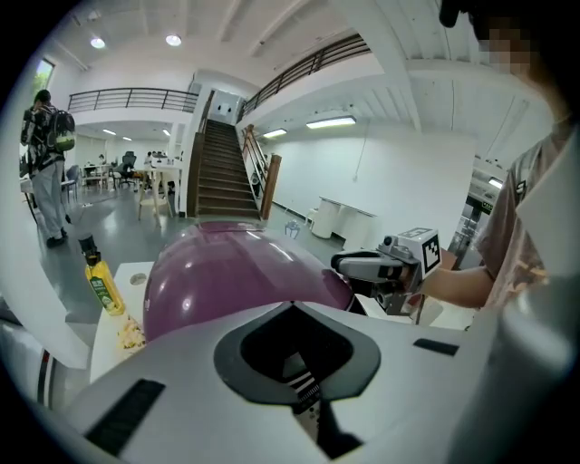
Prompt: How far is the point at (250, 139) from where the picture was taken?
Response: Roughly 338.5 centimeters.

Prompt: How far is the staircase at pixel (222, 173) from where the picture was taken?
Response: Roughly 287.2 centimeters.

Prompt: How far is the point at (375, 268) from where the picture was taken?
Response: Roughly 16.8 centimeters.

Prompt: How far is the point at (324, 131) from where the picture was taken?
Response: Roughly 289.9 centimeters.

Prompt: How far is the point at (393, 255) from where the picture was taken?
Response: Roughly 19.8 centimeters.

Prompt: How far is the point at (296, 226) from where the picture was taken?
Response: Roughly 62.5 centimeters.

